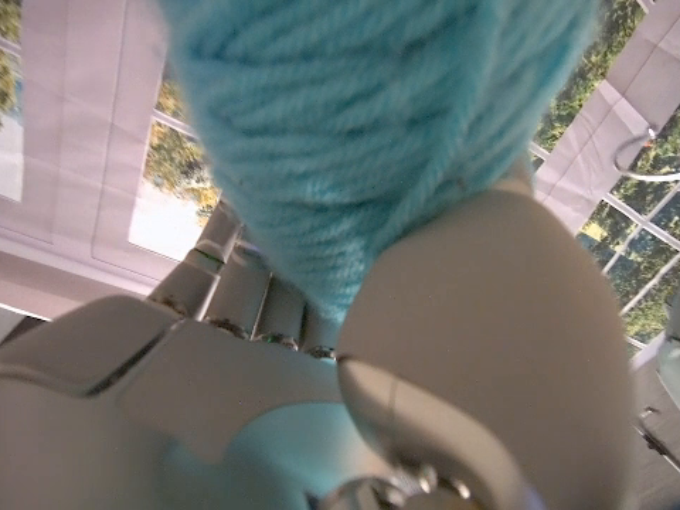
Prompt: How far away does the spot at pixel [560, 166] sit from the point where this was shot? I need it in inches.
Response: 21.9in

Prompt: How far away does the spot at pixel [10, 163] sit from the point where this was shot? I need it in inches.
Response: 16.4in

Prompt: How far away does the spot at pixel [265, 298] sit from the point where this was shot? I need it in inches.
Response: 4.0in

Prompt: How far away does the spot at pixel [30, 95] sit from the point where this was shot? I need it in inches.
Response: 15.1in

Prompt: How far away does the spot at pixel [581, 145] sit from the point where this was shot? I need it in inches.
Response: 21.5in

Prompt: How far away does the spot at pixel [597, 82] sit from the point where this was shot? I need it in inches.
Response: 19.9in

